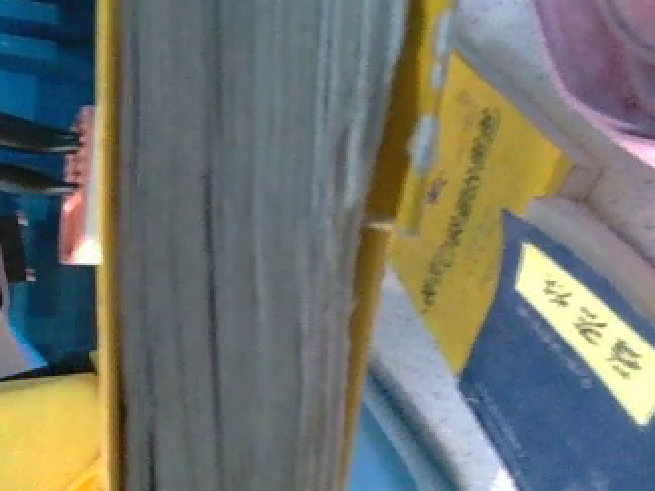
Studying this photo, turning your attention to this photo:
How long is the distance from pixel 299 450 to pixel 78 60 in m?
0.890

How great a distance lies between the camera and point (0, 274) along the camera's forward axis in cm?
21.7

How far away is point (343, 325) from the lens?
0.054 meters

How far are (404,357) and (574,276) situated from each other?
0.620ft

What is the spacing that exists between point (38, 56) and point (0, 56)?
0.136 feet

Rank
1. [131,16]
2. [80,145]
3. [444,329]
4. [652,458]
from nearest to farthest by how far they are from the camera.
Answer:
[131,16] < [652,458] < [444,329] < [80,145]

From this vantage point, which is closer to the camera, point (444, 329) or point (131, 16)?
point (131, 16)

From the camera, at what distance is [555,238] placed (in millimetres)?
363

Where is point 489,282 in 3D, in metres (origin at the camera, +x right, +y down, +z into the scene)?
(0.084, 0.020, 0.429)

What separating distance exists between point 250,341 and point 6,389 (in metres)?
0.113

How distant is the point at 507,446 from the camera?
411 mm

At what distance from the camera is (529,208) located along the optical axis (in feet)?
1.254

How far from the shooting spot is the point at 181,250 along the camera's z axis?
0.163ft

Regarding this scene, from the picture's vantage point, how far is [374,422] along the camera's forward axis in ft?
1.652

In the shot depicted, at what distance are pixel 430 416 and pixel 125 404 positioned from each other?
46.1 centimetres

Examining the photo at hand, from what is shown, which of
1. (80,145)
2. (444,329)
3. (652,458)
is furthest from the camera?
(80,145)

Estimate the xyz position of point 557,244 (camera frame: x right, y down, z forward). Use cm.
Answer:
(10.0, 0.0, 36.2)

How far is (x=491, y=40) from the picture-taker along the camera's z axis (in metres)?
0.479

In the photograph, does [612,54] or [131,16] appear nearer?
[131,16]

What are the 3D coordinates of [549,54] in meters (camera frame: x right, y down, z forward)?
(0.093, -0.081, 0.352)

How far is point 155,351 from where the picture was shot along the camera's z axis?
49mm

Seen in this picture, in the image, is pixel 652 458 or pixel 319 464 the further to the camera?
pixel 652 458

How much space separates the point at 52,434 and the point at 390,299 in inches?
16.53
